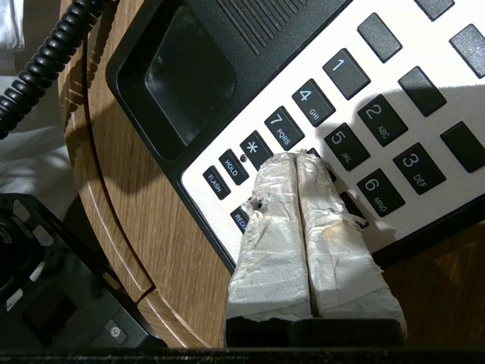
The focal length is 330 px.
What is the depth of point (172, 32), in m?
0.149
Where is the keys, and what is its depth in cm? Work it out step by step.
Location: (346, 147)
Edges: (334, 130), (359, 164)
Size in the image = √((359 - 334)² + (164 - 130)²) = 42 px
Real size ≈ 1.5 cm
Distance = focal length · real size / size in the image = 330 · 1.5 / 42 = 11.8 cm
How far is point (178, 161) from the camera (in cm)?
15.4
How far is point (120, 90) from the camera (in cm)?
16.3
